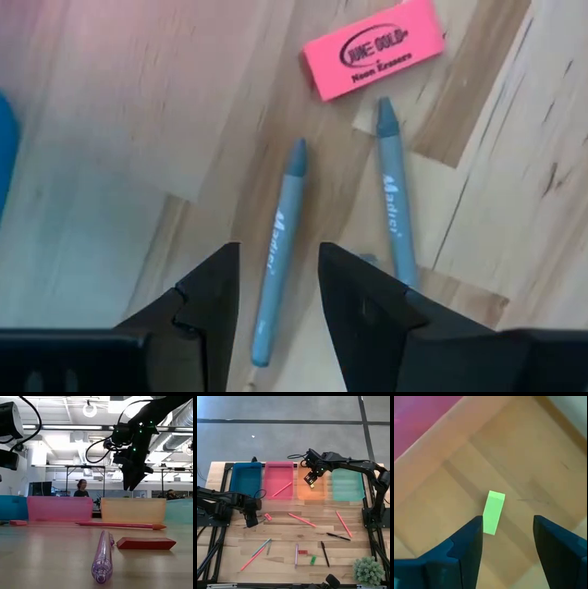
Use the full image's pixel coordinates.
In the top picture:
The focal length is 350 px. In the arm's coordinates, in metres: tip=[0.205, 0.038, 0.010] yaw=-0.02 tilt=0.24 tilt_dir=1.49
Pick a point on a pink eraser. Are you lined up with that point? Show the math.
Pink eraser: pixel (374, 49)
Spot straight below the gripper: (279, 244)
Gap right in the image ≈ 0.032 m
Gap up in the image ≈ 0.069 m
Image right, in the arm's axes = (cos(yaw), sin(yaw)) = (cos(-0.02), sin(-0.02)) = (1.000, -0.020)
Image up, in the arm's axes = (-sin(yaw), cos(yaw)) = (0.020, 1.000)
Move = gap right · image right + gap up · image up = 0.032 · (1.000, -0.020) + 0.069 · (0.020, 1.000) = (0.033, 0.068) m
Target = tip + move = (0.205, 0.038) + (0.033, 0.068) = (0.238, 0.106) m
Distance to move = √(0.033² + 0.068²) = 0.076 m
Lined up (within 0.02 m)? 0.076 ≥ 0.02, so no
